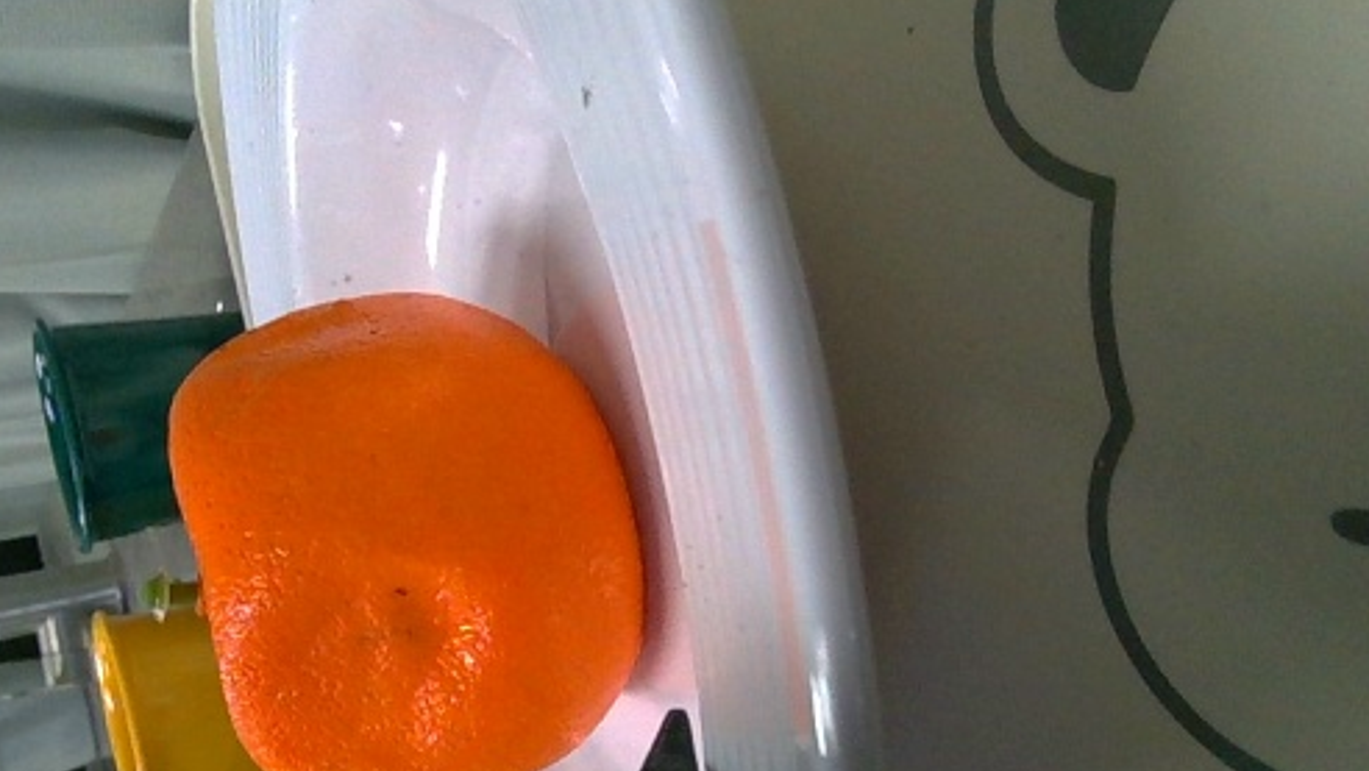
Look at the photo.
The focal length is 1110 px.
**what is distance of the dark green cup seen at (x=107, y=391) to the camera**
The dark green cup seen at (x=107, y=391) sits about 33.4 cm away.

